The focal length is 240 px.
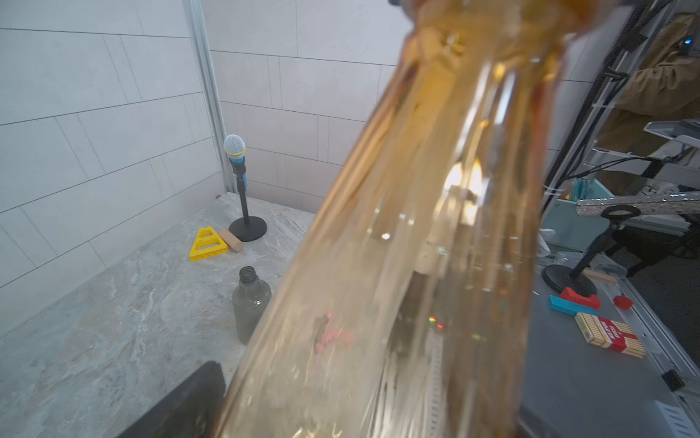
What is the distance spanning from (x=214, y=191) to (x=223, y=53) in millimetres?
411

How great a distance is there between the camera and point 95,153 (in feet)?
1.812

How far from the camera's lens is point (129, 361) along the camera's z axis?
17.33 inches

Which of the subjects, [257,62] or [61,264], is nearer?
[61,264]

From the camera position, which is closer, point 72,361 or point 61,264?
point 72,361

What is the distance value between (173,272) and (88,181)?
0.857 ft

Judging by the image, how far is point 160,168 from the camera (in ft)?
2.275

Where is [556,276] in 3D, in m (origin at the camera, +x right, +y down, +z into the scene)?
(0.567, 0.113, 0.636)

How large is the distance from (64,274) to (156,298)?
0.226 m

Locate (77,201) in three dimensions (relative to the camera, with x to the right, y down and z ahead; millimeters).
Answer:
(-584, -60, 545)

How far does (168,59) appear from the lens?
0.641 m

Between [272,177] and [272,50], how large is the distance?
14.25 inches

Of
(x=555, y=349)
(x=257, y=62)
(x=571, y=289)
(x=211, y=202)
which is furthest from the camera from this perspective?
(x=211, y=202)

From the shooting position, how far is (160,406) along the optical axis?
0.068 meters

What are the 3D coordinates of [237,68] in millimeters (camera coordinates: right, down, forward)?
(-308, -455, 740)

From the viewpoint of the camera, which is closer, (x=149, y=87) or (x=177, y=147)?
(x=149, y=87)

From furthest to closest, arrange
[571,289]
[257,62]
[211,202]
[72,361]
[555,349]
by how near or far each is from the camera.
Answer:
[211,202] > [257,62] > [571,289] > [555,349] > [72,361]

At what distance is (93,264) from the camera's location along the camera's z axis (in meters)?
0.599

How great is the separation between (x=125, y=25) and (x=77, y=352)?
644 millimetres

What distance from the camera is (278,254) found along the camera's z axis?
0.670m

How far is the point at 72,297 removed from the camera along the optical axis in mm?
528

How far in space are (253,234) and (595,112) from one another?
2.721ft

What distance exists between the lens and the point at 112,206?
0.607 meters
